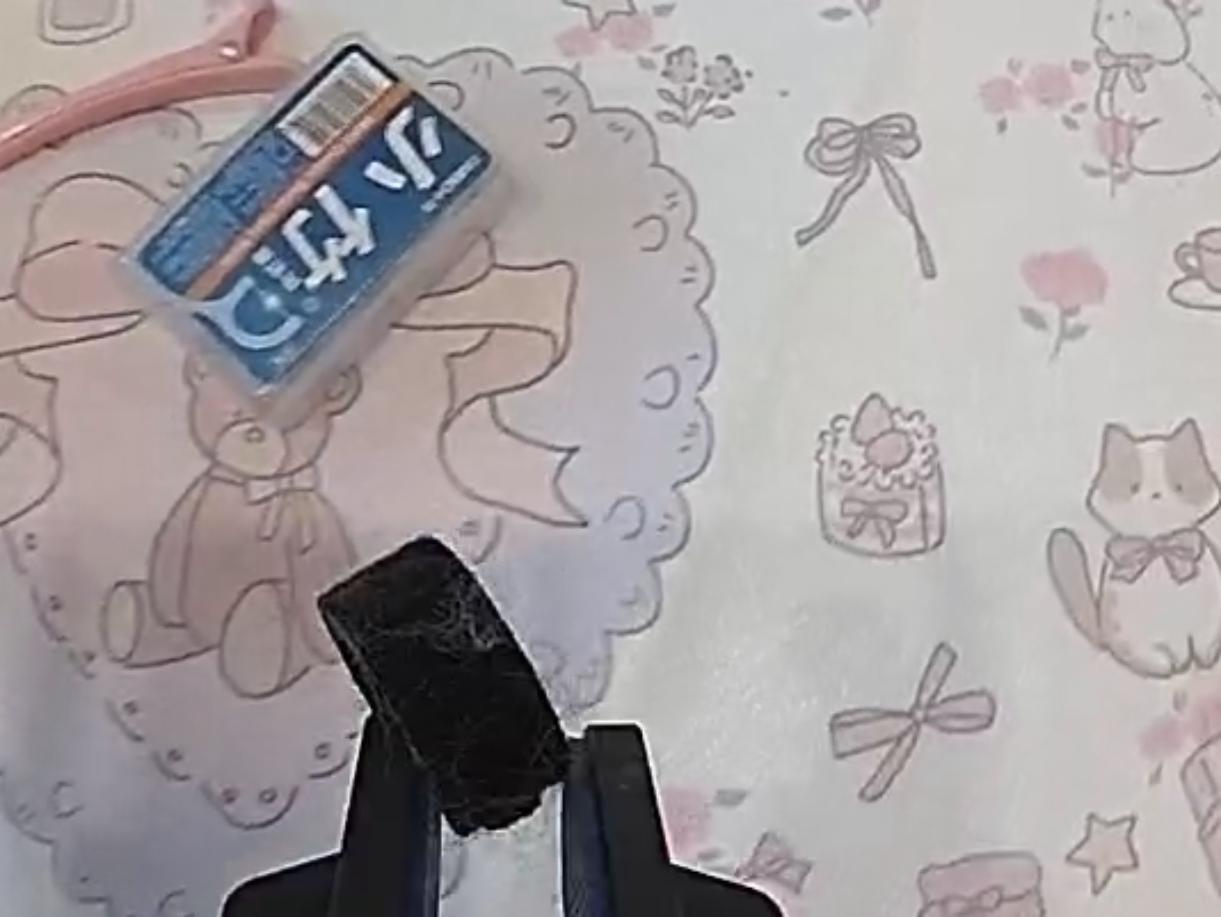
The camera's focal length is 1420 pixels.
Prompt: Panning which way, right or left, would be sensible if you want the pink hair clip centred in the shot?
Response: Left.

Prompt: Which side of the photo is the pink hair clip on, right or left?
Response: Left.

